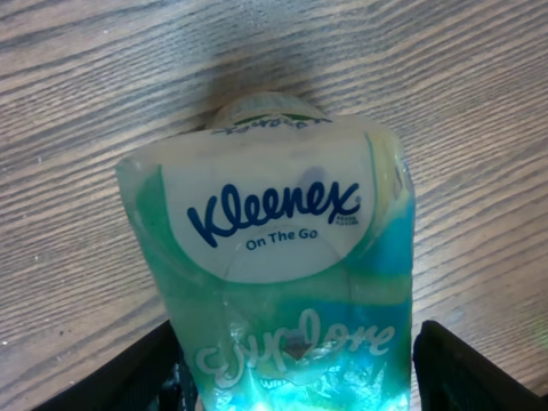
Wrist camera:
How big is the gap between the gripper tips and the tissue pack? It measures 3.6 cm.
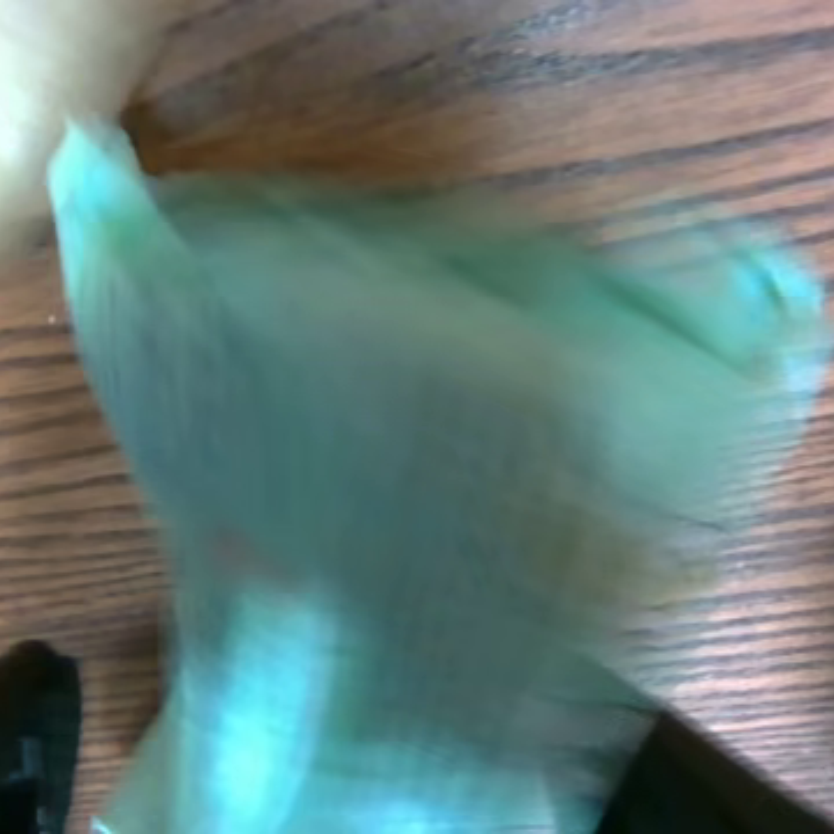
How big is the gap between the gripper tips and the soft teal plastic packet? It measures 3.6 cm.
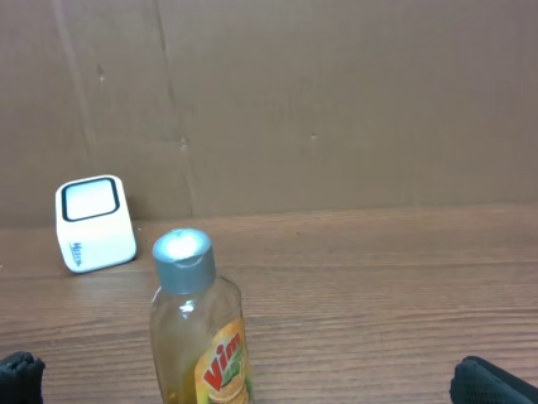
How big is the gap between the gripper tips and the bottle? It measures 13.3 cm.
